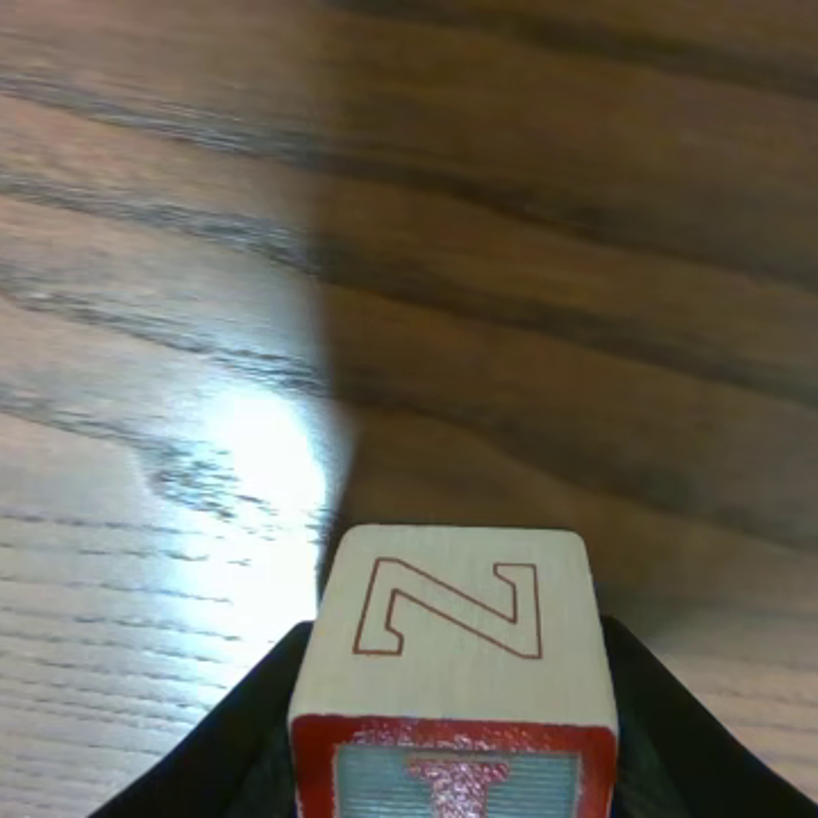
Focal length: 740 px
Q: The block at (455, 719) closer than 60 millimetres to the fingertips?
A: yes
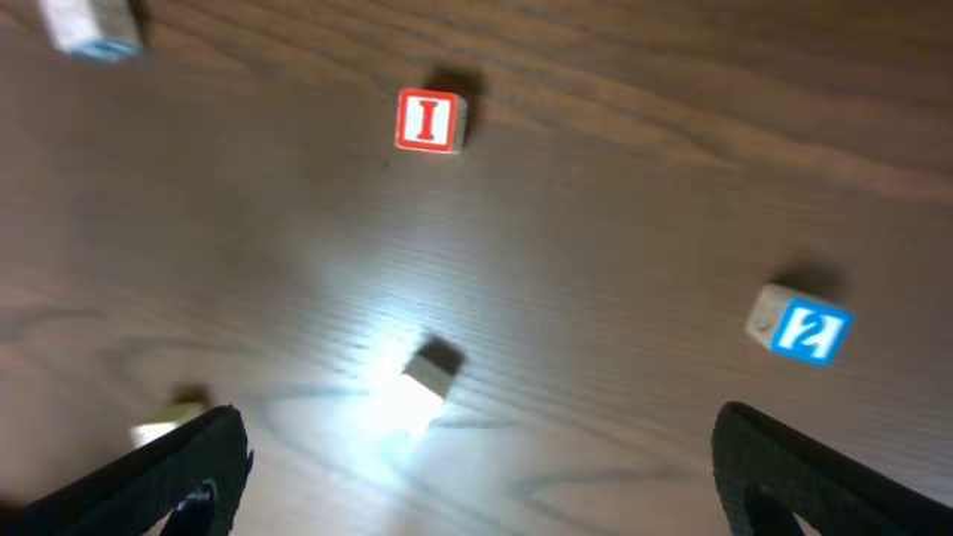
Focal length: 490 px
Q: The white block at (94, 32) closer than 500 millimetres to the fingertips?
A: yes
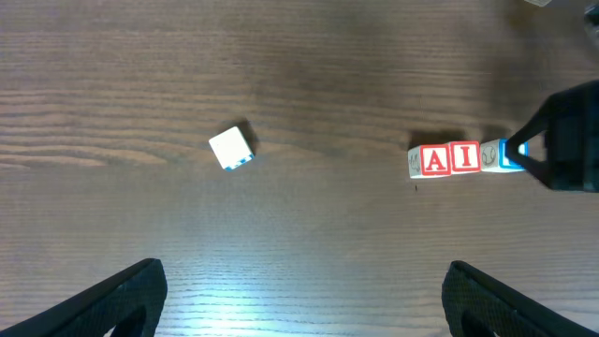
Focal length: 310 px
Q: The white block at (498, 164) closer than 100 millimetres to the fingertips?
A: no
